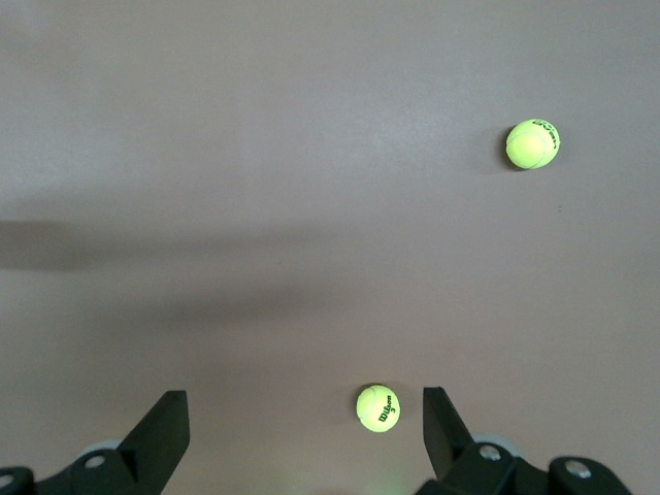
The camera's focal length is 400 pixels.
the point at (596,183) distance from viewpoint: 59 centimeters
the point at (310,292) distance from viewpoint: 63 centimeters
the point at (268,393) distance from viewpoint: 67 centimeters
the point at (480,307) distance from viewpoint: 63 centimeters
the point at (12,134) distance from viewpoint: 59 centimeters
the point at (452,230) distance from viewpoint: 61 centimeters
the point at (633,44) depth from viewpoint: 55 centimeters
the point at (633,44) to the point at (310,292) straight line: 58 centimeters
